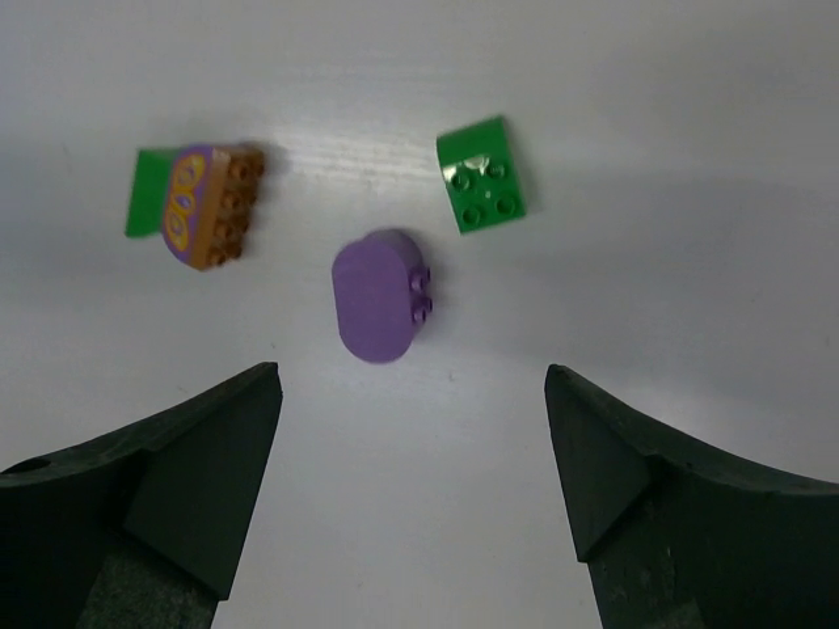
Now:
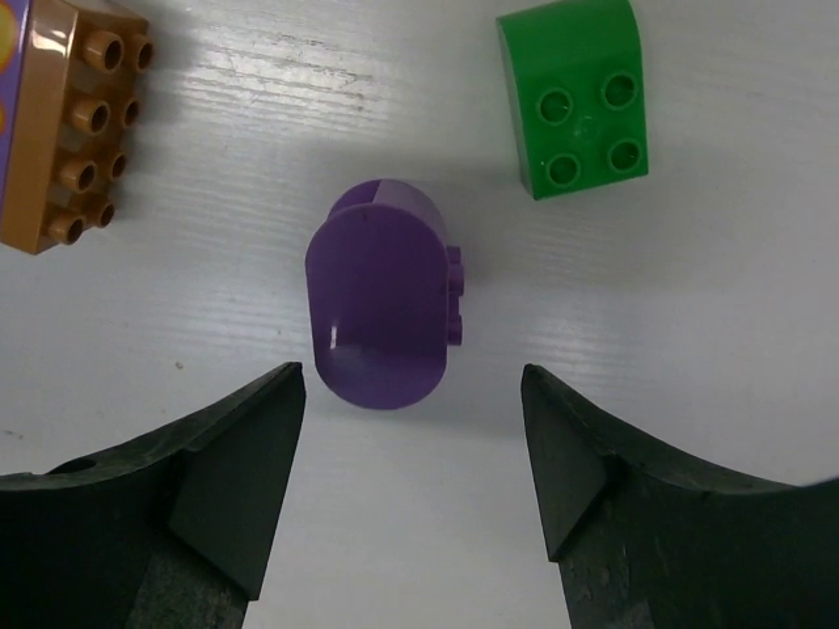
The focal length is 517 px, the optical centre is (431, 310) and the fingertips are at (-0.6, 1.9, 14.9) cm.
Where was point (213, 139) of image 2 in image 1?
[293, 211]
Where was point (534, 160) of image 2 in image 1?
[456, 212]
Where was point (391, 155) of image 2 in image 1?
[386, 214]
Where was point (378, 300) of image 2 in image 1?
[369, 297]
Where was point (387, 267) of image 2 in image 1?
[373, 277]
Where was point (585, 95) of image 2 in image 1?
[477, 174]
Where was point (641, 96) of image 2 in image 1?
[511, 172]
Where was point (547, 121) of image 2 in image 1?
[457, 189]
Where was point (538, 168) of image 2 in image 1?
[458, 216]
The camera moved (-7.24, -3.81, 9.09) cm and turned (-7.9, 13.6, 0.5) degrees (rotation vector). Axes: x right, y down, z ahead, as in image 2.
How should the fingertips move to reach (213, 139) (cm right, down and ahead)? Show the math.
Match in image 1: (293, 211)
Lens distortion: small
With the camera's turn undone = (293, 211) rotated by (7.9, -13.6, -0.5) degrees = (139, 122)
Parallax in x = 139 - 213 = -74 px
Pixels from centre = 139 - 431 = -292 px
Depth = (focal length · move right - pixels from centre · move ahead) / parallax = (517 · (-7.24) - (-292) · 9.09) / (-74) = (-3743.08 - (-2654.28)) / (-74) = -1088.8 / (-74) = 14.7 cm
Right of the camera = (x - centre x) · depth / focal length = (213 - 431) · 14.7 / 517 = -6.2 cm
Down from the camera = (y - centre y) · depth / focal length = (139 - 310) · 14.7 / 517 = -4.9 cm
From the fingertips = (right, down, depth) - fingertips = (-6.2, -4.9, 14.7) - (-0.6, 1.9, 14.9) = (-5.6, -6.8, -0.2) cm
Would closing now pinch that exact spot? no
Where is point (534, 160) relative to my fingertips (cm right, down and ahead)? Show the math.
Match in image 1: (456, 212)
Lens distortion: small
With the camera's turn undone = (456, 212) rotated by (7.9, -13.6, -0.5) degrees = (329, 133)
Parallax in x = 329 - 534 = -205 px
Pixels from centre = 329 - 431 = -102 px
Depth = (focal length · move right - pixels from centre · move ahead) / parallax = (517 · (-7.24) - (-102) · 9.09) / (-205) = (-3743.08 - (-927.18)) / (-205) = -2815.9 / (-205) = 13.7 cm
Right of the camera = (x - centre x) · depth / focal length = (534 - 431) · 13.7 / 517 = 2.7 cm
Down from the camera = (y - centre y) · depth / focal length = (160 - 310) · 13.7 / 517 = -4.0 cm
From the fingertips = (right, down, depth) - fingertips = (2.7, -4.0, 13.7) - (-0.6, 1.9, 14.9) = (3.3, -5.9, -1.2) cm
Would closing now pinch that exact spot? no
